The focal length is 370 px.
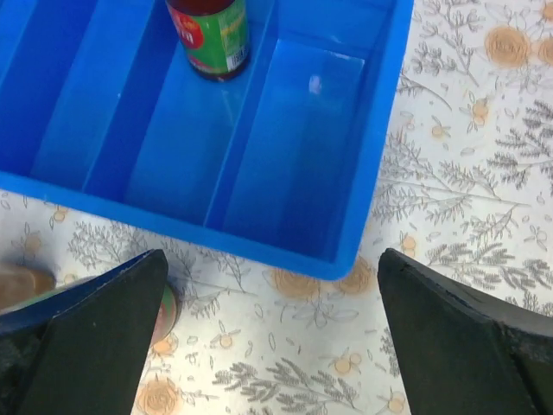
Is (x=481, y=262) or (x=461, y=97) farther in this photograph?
(x=461, y=97)

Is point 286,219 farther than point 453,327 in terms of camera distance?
Yes

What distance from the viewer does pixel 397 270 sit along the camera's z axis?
0.419ft

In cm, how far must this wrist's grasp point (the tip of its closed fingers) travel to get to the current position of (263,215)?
14.6

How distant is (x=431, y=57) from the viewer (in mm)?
324

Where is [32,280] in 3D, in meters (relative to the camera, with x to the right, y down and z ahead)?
(-0.175, 0.052, 0.263)

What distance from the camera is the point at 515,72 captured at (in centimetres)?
32.1

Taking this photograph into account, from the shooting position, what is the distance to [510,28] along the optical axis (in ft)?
1.080

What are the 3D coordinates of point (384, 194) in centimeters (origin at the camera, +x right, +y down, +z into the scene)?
(8.6, -1.1, 30.2)

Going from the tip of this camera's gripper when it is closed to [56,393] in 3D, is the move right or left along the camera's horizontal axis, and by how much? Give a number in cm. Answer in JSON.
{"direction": "left", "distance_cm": 4.3}

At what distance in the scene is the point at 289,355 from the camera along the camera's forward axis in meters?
0.279

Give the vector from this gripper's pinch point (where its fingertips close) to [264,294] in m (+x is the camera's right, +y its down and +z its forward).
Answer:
(-0.007, 0.047, 0.138)

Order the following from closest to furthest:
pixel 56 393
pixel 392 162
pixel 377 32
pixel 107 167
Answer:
pixel 56 393 < pixel 107 167 < pixel 377 32 < pixel 392 162

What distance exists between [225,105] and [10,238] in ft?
0.670

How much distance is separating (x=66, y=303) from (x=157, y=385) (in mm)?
218

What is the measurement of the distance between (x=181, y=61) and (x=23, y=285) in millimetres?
213

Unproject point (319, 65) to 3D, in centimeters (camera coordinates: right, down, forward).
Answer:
(3.6, -12.0, 31.6)

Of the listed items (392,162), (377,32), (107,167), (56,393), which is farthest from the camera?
(392,162)

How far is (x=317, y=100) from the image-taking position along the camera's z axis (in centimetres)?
31.1

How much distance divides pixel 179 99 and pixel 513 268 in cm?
30.0

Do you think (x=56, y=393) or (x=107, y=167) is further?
(x=107, y=167)

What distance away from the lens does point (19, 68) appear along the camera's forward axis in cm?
26.4

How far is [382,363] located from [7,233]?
1.021 ft

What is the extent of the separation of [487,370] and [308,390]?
22.7cm

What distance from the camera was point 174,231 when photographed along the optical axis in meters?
0.210

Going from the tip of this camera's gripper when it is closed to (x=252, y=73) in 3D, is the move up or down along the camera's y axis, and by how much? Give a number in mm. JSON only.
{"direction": "up", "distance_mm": 113}

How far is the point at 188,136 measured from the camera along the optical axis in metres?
0.305
